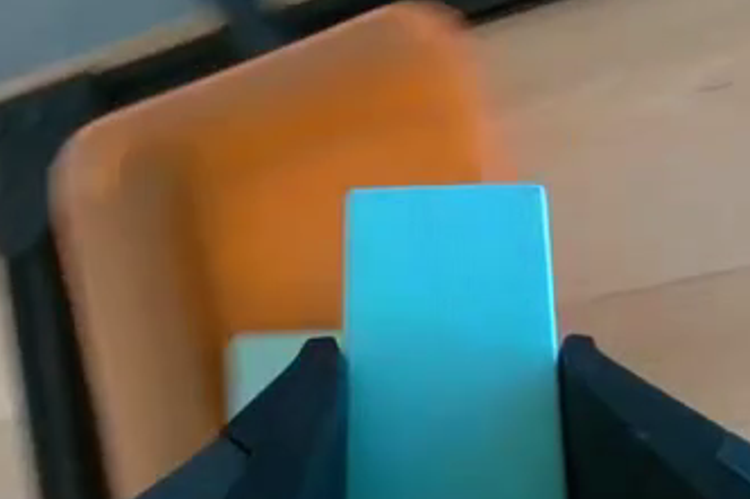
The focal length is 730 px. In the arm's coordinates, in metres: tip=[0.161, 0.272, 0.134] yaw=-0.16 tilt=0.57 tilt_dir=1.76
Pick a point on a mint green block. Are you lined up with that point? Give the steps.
Mint green block: pixel (448, 317)
Going straight down, the gripper lands at: (447, 384)
Gap right in the image ≈ 0.002 m
Gap up in the image ≈ 0.008 m
Image right, in the arm's axes = (cos(yaw), sin(yaw)) = (cos(-0.16), sin(-0.16)) = (0.987, -0.159)
Image up, in the arm's axes = (-sin(yaw), cos(yaw)) = (0.159, 0.987)
Move = gap right × image right + gap up × image up = 0.002 × (0.987, -0.159) + 0.008 × (0.159, 0.987) = (0.003, 0.008) m
Target = tip + move = (0.161, 0.272) + (0.003, 0.008) = (0.164, 0.280) m
Length of the move = √(0.003² + 0.008²) = 0.009 m
Lined up (within 0.02 m)? 0.009 < 0.02, so yes
